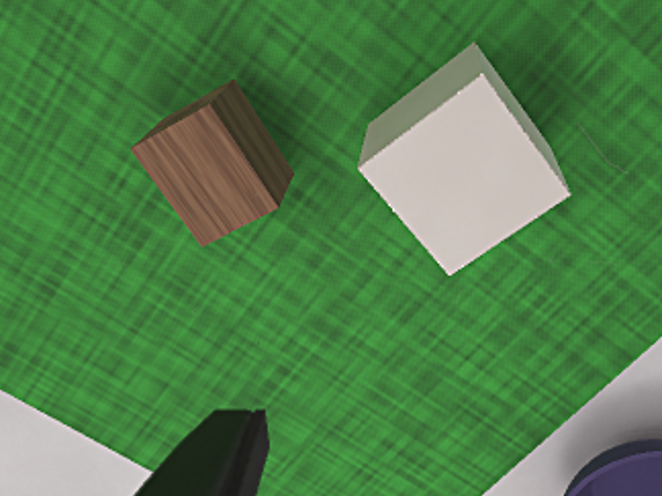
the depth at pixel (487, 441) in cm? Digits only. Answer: 34.5
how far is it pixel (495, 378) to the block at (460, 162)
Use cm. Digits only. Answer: 12.9
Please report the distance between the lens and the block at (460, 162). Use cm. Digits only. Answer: 23.7
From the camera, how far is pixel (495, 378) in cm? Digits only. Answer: 32.9
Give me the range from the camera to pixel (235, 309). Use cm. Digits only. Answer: 32.8
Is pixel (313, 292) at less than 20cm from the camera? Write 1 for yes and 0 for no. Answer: 0
